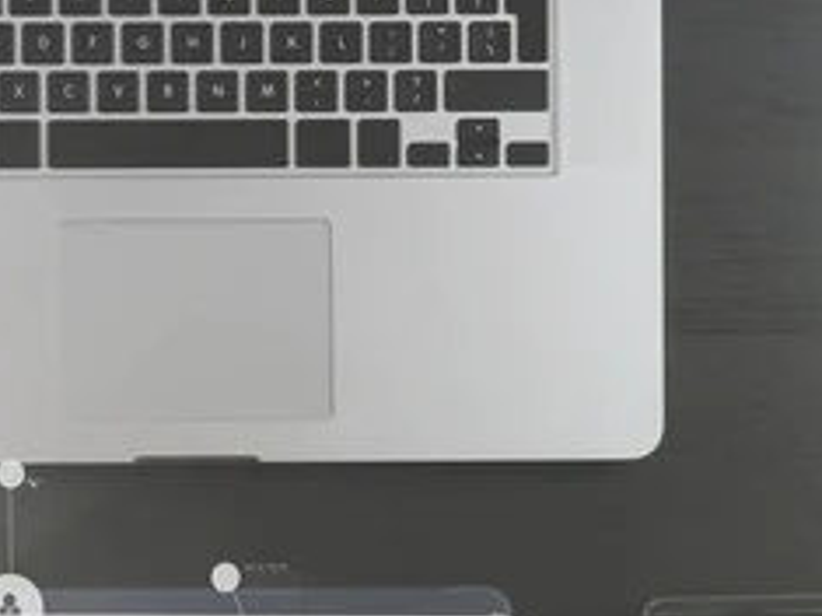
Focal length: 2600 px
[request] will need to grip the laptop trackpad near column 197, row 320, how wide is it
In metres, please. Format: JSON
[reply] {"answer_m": 0.10}
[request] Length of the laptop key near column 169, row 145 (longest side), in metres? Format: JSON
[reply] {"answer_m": 0.09}
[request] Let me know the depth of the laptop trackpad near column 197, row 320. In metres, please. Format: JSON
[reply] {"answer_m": 1.00}
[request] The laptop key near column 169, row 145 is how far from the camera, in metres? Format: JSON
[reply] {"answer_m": 1.00}
